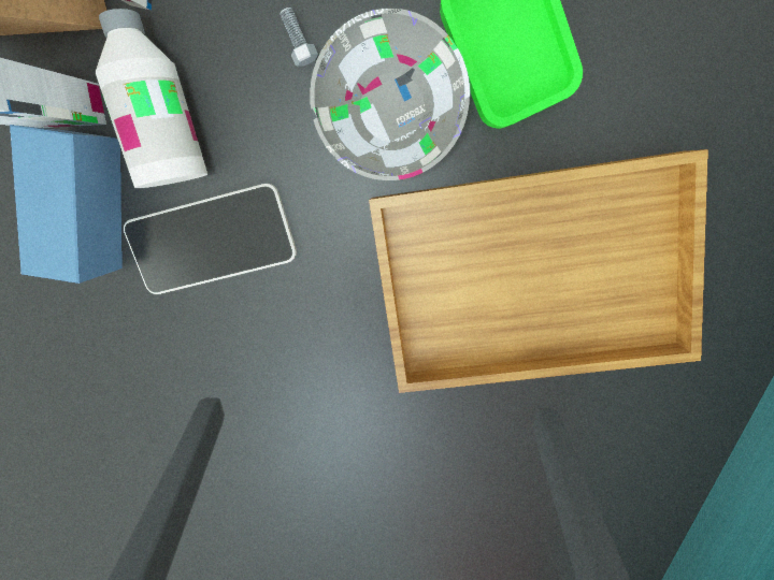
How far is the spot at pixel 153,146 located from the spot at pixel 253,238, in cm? around 11 cm
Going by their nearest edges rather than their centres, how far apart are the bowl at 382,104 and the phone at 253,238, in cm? around 8 cm
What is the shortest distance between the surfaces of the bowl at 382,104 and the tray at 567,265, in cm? around 2 cm
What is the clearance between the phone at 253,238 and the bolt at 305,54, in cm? around 10 cm
